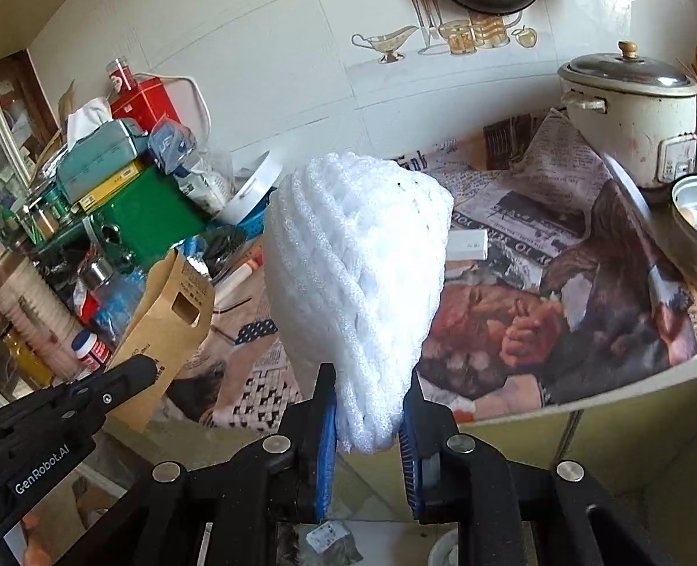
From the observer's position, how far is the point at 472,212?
0.494m

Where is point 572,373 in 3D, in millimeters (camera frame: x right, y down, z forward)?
(195, 79, 258)

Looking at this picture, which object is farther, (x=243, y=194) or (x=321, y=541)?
(x=321, y=541)

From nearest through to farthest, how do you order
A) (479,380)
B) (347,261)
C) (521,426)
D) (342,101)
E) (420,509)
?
(420,509) < (347,261) < (479,380) < (521,426) < (342,101)

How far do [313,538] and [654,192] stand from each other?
3.342 ft

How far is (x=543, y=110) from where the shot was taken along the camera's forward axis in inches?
22.51

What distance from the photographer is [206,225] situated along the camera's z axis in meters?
0.683

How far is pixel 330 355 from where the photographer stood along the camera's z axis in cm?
10.7

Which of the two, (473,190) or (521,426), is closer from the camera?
(521,426)

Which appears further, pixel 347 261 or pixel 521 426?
pixel 521 426

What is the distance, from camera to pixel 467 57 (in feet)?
1.759

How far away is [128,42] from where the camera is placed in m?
0.532

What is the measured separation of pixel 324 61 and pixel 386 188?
0.591 meters

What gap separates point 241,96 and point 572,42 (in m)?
0.671

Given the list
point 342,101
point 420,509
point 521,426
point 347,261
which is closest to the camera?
point 420,509

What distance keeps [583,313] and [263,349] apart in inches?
15.19

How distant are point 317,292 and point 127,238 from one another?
1.781 ft

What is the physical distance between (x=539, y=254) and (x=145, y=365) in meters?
0.411

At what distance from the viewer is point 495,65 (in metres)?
0.536

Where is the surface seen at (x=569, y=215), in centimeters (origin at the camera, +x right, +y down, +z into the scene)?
(29.7, -9.2, 40.6)

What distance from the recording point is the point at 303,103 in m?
0.630

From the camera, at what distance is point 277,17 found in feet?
1.694

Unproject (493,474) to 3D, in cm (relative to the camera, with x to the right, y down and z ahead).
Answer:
(3.0, 4.0, 6.1)
